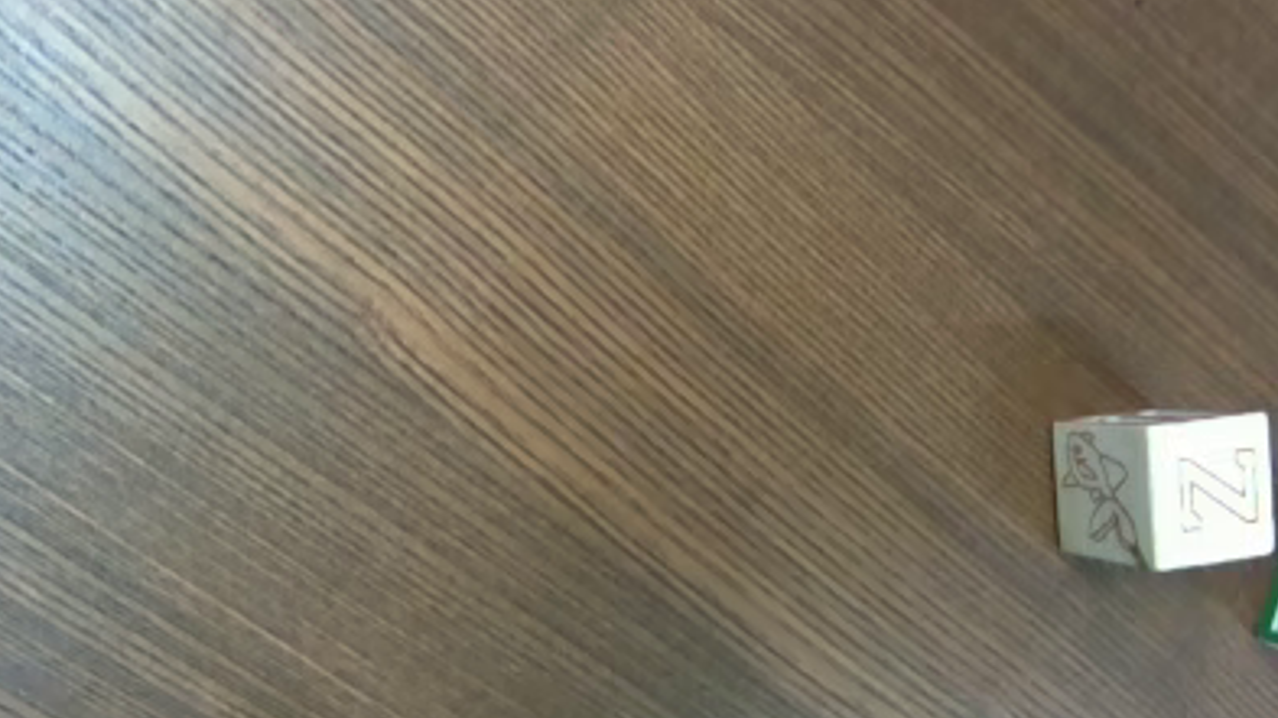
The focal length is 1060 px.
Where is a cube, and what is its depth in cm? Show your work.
Position in the image: (1156, 472)
Edges: (1159, 410), (1169, 569)
Size in the image = sqrt((1169 - 1159)**2 + (569 - 410)**2) = 159 px
True size ~ 3.3 cm
Depth = focal length * true size / size in the image = 1060 * 3.3 / 159 = 22.0 cm
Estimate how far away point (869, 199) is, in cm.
23.2
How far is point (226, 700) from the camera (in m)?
0.206
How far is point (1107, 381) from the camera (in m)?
0.244
